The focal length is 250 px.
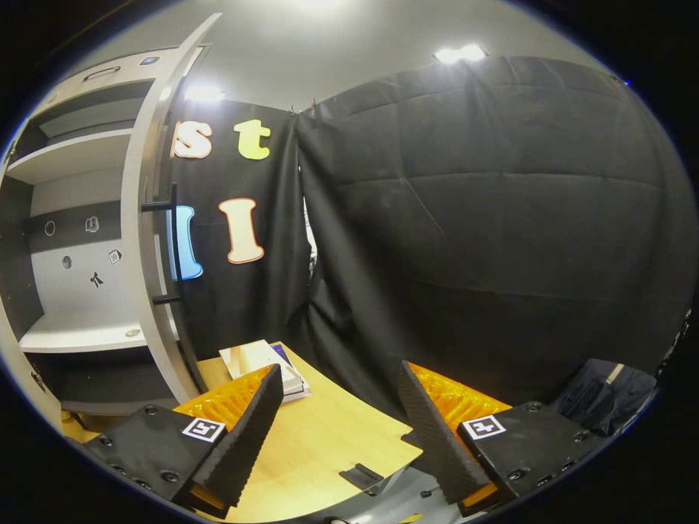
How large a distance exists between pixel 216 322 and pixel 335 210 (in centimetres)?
72.7

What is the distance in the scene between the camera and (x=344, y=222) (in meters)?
0.971

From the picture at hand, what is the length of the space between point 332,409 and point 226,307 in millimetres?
602

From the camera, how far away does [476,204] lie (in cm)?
61.4

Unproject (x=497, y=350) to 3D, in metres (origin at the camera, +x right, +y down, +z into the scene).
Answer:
(0.489, 0.323, 0.623)

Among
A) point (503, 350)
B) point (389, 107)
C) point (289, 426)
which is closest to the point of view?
point (289, 426)

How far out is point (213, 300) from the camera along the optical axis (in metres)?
0.816

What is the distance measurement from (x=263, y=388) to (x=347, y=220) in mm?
893

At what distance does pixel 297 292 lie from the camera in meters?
1.101

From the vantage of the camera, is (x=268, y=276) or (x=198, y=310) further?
(x=268, y=276)

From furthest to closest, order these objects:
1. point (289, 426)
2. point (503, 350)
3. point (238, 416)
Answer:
1. point (503, 350)
2. point (289, 426)
3. point (238, 416)

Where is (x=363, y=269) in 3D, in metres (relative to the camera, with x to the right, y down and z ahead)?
(0.054, 0.035, 0.931)

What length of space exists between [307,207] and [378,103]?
2.073ft

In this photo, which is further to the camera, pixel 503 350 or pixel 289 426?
pixel 503 350

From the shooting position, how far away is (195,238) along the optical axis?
2.502 feet

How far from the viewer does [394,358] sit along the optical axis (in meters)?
0.892

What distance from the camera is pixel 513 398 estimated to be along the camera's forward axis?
0.570 m

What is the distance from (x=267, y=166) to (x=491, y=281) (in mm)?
1077

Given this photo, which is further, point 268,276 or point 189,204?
point 268,276

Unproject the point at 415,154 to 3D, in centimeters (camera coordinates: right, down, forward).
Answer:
(22.6, -41.2, 71.1)

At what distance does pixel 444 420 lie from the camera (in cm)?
7.2

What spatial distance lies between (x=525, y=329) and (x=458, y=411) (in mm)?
704

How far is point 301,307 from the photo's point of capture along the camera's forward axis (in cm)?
112.2
